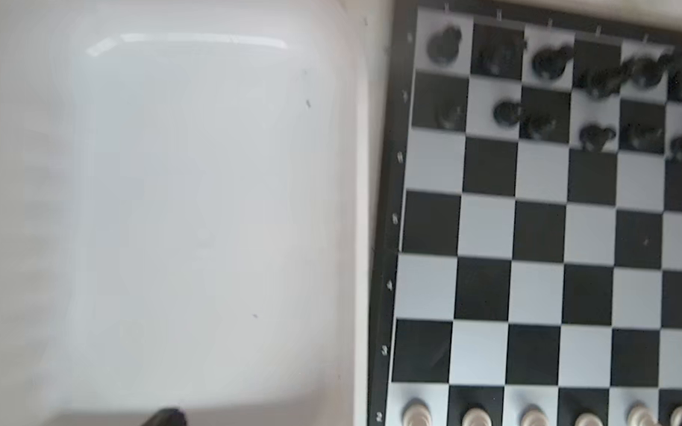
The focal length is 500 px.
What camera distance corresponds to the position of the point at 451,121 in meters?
0.275

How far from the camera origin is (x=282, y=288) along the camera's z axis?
291mm

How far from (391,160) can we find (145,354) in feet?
0.512

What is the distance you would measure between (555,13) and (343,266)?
18.7 cm

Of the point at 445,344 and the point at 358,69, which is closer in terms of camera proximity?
the point at 358,69

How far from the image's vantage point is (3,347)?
0.264m

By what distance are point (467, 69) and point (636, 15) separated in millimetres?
130

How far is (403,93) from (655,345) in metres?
0.203

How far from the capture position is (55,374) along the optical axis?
29.1 centimetres

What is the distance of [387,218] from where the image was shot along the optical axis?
0.277 m

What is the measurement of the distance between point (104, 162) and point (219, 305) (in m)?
0.091

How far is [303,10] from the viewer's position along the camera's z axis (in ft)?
0.801

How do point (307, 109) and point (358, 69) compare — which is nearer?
point (358, 69)

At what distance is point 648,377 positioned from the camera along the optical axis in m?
0.278

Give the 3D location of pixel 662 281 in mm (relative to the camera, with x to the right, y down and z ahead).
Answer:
(193, 39, 277)

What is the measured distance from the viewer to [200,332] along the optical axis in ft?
0.957

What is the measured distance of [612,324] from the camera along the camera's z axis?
0.278 metres

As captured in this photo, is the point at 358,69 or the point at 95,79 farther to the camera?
the point at 95,79

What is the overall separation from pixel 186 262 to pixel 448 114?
0.158 metres

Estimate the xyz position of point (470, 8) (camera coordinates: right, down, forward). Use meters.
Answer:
(0.075, -0.111, 0.275)

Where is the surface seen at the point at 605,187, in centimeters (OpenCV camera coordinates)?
(15.7, -1.4, 27.6)
